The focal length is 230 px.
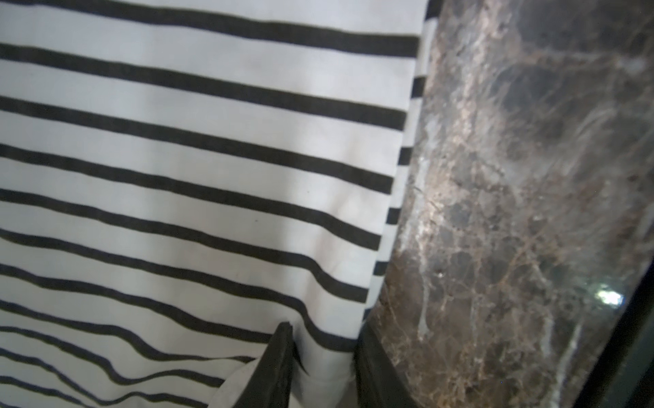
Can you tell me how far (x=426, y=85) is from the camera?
0.246 feet

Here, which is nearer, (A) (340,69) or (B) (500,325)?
(A) (340,69)

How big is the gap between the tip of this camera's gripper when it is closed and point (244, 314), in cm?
3.5

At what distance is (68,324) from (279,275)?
0.356 ft

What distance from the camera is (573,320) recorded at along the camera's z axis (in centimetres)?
8.7

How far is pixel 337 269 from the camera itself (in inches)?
3.14

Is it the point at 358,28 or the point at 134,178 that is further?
the point at 134,178

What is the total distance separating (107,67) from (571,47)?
14.8 centimetres

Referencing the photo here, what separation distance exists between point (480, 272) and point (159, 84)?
13.0 cm

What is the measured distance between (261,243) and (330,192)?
3.3cm

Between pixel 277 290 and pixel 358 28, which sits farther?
pixel 277 290

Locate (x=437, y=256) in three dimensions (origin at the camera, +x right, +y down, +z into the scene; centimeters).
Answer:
(4.3, 1.9, 8.7)

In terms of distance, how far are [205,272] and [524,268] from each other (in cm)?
12.4

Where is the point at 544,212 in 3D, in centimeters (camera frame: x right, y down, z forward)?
(7.7, 0.3, 8.0)

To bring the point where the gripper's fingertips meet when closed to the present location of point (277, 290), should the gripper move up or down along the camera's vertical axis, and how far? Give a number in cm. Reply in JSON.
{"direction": "up", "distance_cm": 1.7}

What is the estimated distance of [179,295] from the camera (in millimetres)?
99

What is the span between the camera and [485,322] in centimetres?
9.1

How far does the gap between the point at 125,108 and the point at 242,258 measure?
0.07 m

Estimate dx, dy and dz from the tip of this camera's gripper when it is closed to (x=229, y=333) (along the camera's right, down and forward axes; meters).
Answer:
(-0.041, 0.003, 0.005)

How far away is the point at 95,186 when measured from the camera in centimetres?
9.0

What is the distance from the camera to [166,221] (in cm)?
9.1

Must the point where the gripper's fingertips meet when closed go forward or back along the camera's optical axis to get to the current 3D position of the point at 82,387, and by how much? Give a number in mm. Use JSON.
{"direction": "forward", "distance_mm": 22}

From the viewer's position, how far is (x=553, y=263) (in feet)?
0.27

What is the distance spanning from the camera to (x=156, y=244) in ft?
0.31

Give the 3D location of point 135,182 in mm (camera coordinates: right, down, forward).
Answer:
(-72, -7, 88)
